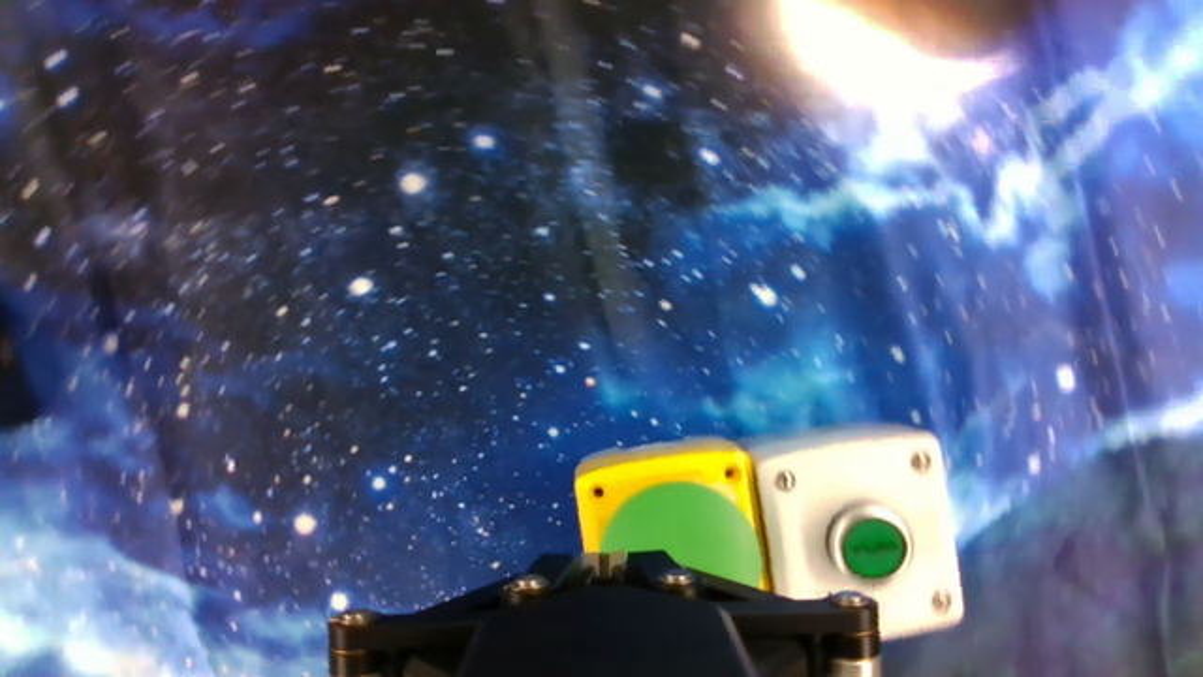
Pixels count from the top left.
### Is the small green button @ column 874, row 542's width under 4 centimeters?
yes

